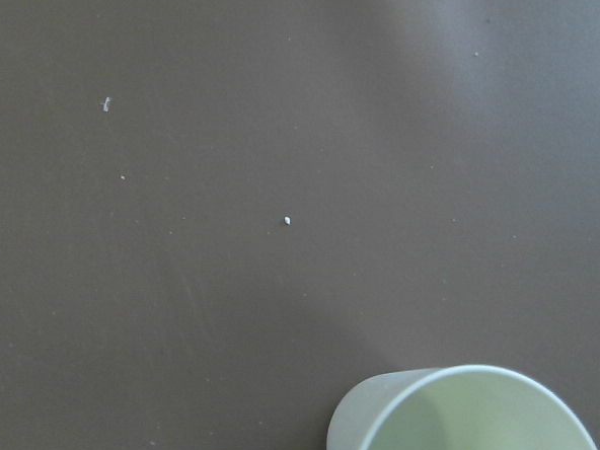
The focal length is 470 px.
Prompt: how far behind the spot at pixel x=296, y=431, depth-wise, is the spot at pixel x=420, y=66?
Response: 4.5 cm

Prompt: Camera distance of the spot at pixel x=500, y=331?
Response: 22.2 cm

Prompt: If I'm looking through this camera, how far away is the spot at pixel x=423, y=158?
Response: 23.6 cm

